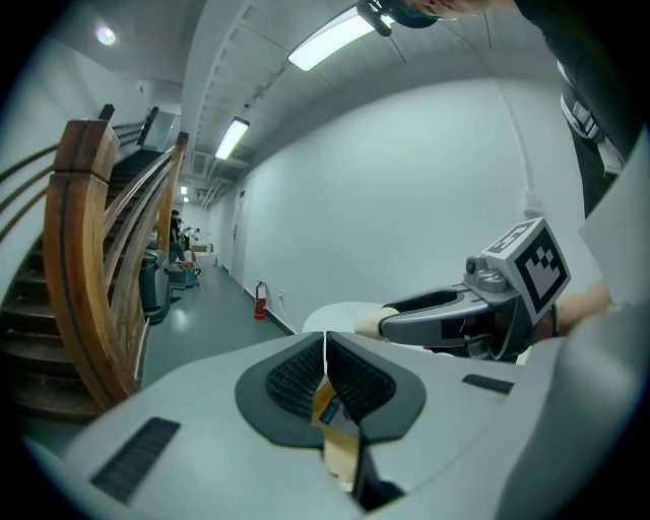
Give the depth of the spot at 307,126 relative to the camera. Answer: about 146.2 cm
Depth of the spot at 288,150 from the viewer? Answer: about 168.4 cm
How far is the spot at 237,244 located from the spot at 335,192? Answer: about 256.2 cm
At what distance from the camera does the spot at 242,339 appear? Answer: about 134.5 cm
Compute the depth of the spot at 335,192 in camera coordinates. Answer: about 114.3 cm
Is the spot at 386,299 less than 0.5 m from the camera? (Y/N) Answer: N
